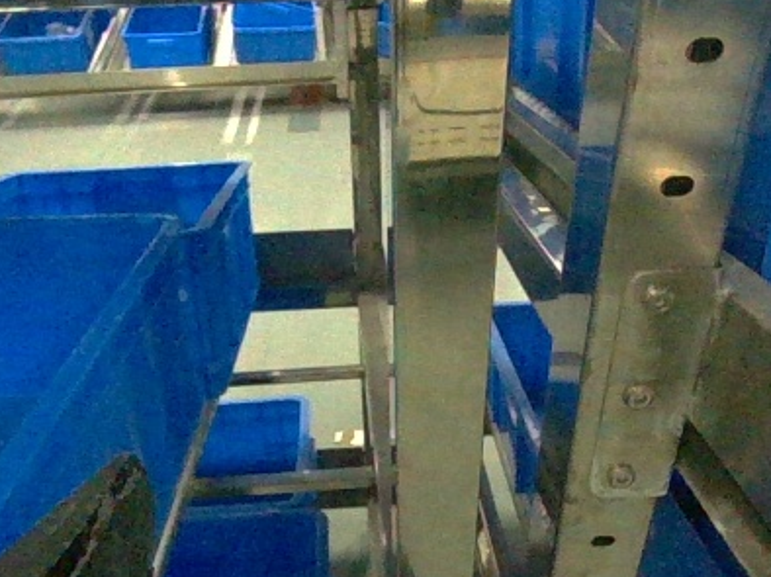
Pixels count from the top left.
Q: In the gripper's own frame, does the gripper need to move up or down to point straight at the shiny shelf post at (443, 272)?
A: You'd move down.
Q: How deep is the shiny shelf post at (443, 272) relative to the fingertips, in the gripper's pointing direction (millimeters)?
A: I'd say 183 mm.
